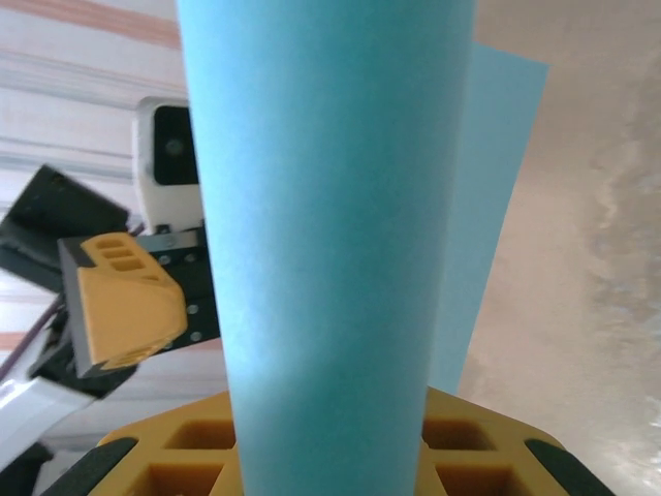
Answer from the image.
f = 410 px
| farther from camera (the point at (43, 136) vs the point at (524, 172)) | the point at (43, 136) |
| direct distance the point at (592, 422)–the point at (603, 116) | 7.0 inches |
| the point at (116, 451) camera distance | 2.4 inches |
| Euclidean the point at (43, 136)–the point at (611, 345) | 28.4 inches |
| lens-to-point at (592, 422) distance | 9.0 inches |
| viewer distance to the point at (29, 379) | 11.4 inches |
